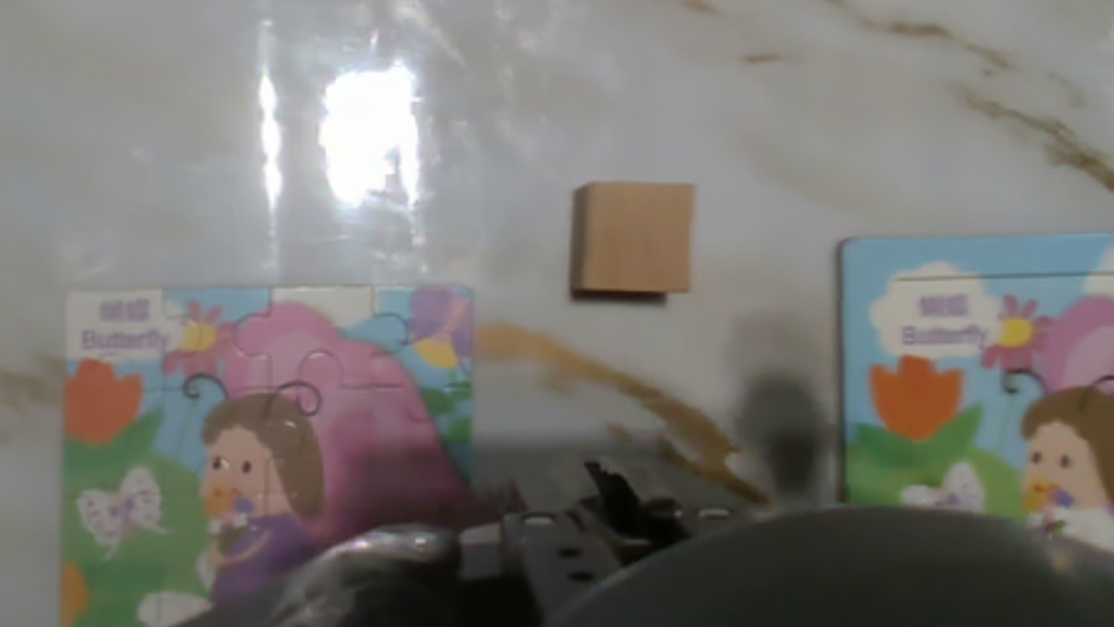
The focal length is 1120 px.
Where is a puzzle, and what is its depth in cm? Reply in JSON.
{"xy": [272, 404], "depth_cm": 33.3}
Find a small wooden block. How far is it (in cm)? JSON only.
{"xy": [632, 217], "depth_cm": 30.7}
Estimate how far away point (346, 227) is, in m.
0.336
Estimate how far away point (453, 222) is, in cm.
33.6
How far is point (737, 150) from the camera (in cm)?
33.8
